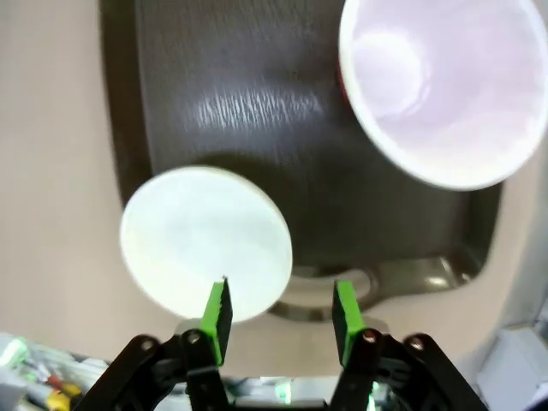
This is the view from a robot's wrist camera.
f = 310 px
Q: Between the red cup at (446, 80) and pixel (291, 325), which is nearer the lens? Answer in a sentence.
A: Weighing pixel (291, 325) against the red cup at (446, 80) for camera distance, the nearer is the red cup at (446, 80).
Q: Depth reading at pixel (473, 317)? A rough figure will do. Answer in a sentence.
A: Pixel (473, 317) is at a depth of 0.27 m.
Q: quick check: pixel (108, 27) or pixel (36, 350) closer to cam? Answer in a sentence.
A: Comparing pixel (108, 27) and pixel (36, 350), the smaller distance from the camera belongs to pixel (108, 27).
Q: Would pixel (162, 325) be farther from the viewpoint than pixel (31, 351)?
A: No
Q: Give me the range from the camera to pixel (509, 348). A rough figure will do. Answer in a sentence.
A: The estimated depth of pixel (509, 348) from the camera is 1.26 m.
